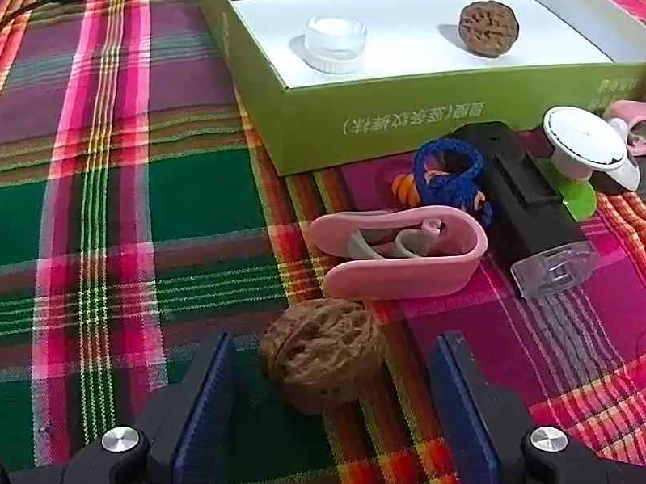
- From the viewpoint of someone looking out from the camera, is the pink clip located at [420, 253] on their left or right?
[A] left [B] right
- [B] right
- If a crop mistakenly cut the pink clip out of the photo, which half was kept, right or left?
[A] left [B] right
- [A] left
- If a level laser beam moves downward across the image from its top, which of the pink clip or the walnut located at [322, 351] does it cross first?
[A] the pink clip [B] the walnut
- [A] the pink clip
